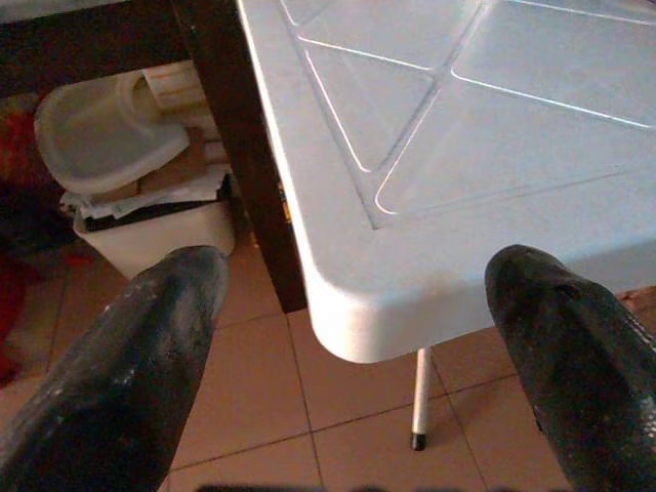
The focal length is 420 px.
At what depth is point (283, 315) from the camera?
916 mm

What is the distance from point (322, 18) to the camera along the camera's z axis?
0.924ft

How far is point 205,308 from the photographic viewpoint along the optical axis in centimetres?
8.7

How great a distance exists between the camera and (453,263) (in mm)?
140

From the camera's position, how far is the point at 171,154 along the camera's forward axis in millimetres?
888

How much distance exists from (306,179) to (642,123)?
0.490 ft

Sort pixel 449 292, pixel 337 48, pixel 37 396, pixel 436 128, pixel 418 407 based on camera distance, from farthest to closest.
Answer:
pixel 418 407, pixel 337 48, pixel 436 128, pixel 449 292, pixel 37 396

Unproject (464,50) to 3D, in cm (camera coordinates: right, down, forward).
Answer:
(7.7, -11.3, 23.4)

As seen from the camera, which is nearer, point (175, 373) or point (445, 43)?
point (175, 373)

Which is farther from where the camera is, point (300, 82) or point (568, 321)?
point (300, 82)

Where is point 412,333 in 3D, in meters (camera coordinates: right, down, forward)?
(0.029, 0.031, 0.146)

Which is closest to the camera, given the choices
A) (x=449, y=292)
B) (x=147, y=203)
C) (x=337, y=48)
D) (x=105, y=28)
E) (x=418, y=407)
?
(x=449, y=292)

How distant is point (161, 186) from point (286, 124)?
0.732m

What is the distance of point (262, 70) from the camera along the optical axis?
24.9 centimetres

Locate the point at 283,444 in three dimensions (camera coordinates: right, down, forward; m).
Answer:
(-0.089, 0.376, 0.783)

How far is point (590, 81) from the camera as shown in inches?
7.97

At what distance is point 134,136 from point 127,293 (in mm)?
947

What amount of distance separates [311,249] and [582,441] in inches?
4.17

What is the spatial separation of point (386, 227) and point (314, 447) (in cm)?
73.3

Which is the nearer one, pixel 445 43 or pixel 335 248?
pixel 335 248

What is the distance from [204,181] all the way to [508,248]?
2.715 ft

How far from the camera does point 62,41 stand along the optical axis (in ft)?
1.305

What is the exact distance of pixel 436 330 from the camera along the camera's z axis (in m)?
0.146
